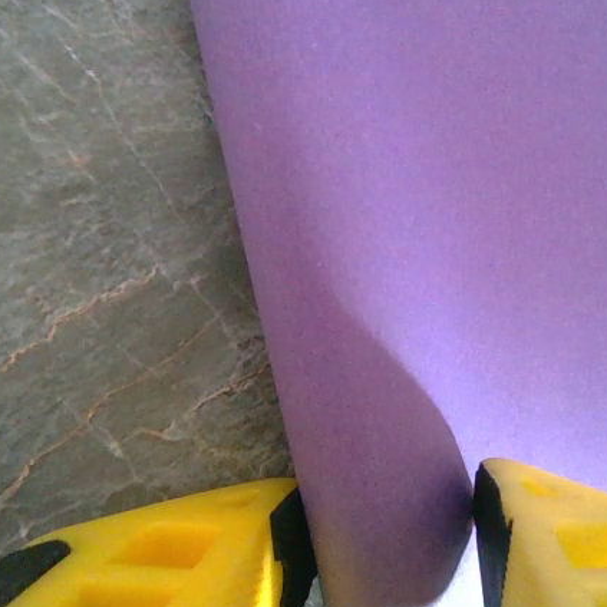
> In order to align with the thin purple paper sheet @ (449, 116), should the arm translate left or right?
right
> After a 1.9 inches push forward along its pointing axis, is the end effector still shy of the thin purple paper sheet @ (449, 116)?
nope
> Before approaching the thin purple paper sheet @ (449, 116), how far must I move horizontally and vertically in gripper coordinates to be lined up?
right: 0.5 inches, then up: 2.2 inches
